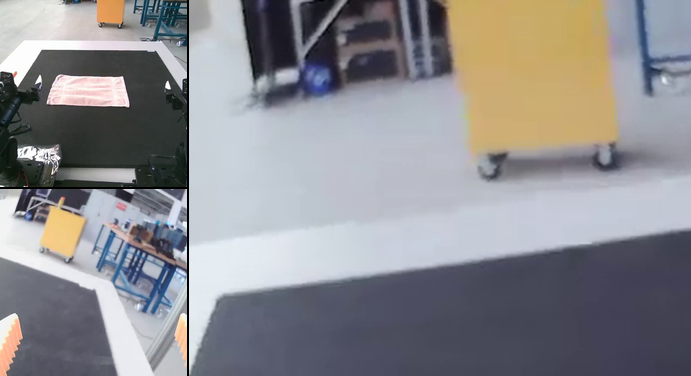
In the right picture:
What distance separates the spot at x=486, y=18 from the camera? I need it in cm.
364.1 centimeters
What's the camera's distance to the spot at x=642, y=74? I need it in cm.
539.3 centimeters
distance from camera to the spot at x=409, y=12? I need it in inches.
241.2 inches
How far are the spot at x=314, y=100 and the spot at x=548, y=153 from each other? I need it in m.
2.384 meters
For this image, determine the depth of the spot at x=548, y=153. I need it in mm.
4176 millimeters
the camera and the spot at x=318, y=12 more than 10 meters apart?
nope
